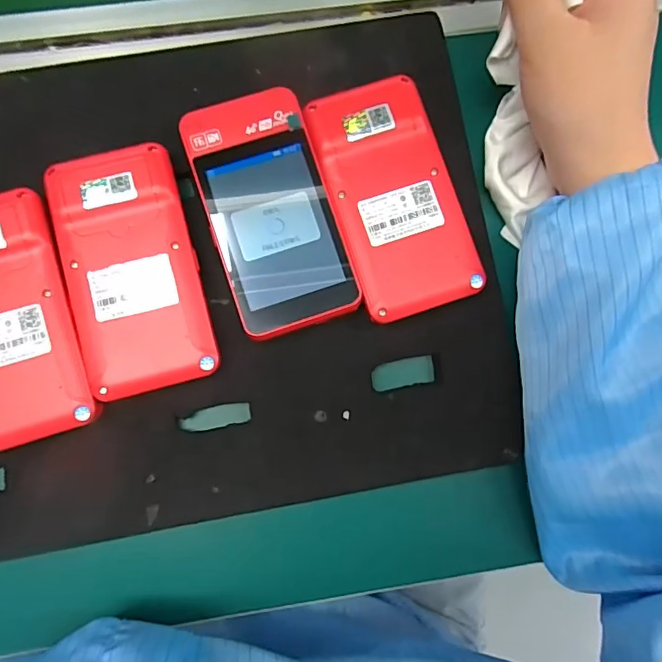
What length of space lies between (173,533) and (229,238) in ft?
0.49

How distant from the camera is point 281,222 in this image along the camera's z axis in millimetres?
248

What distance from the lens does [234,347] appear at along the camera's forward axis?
25.7cm

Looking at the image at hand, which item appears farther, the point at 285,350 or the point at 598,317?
the point at 285,350

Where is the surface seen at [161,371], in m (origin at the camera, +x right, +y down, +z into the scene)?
(-0.081, 0.019, 0.241)

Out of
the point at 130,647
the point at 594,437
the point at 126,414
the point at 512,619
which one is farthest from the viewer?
the point at 512,619

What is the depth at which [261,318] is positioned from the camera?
24.3 cm

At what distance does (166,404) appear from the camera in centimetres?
25.3

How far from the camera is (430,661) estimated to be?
22.0 cm

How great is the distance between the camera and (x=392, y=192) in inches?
9.94

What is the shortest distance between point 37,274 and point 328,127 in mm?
159

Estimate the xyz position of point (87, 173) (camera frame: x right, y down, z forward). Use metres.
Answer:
(-0.119, -0.077, 0.247)

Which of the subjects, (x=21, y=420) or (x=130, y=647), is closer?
(x=130, y=647)

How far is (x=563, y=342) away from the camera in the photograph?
0.22 meters

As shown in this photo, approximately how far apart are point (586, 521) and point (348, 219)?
0.599 ft

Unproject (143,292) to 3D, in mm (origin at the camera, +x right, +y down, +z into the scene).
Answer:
(-90, -18, 243)

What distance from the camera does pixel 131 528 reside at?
24.7 cm

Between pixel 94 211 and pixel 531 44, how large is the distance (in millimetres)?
219

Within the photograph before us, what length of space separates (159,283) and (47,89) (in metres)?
0.13

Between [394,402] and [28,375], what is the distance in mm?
179

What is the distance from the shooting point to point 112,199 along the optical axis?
0.803ft

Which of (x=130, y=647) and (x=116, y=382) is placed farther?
(x=116, y=382)

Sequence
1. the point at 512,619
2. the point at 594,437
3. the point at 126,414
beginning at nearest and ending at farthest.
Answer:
1. the point at 594,437
2. the point at 126,414
3. the point at 512,619
